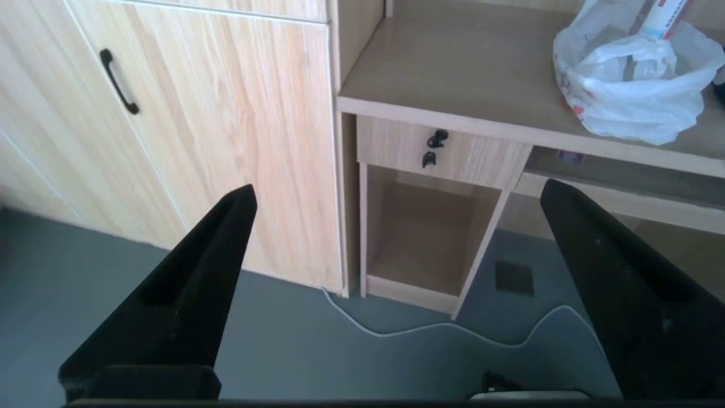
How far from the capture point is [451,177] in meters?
0.624

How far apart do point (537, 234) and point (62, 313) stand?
1.333 m

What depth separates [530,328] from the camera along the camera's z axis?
967 millimetres

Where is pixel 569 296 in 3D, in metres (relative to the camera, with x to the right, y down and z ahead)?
(0.571, 0.226, 1.022)

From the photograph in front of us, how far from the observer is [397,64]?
613 mm

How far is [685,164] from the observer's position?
49.5 centimetres

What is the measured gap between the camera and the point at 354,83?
1.886ft

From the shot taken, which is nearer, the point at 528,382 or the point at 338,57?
the point at 338,57

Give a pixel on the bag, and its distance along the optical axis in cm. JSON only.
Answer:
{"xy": [634, 74], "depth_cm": 47.2}

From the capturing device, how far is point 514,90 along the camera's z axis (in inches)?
22.48

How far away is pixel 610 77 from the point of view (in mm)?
466

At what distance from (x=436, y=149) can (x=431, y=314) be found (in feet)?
1.801

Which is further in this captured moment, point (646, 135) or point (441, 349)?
point (441, 349)

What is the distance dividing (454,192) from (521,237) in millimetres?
254

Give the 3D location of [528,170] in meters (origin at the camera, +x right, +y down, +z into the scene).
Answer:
(0.264, -0.070, 0.587)

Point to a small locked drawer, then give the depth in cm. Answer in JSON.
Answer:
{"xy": [441, 153], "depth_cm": 59.2}

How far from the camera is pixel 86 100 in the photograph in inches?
26.57

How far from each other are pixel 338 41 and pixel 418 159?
0.721ft
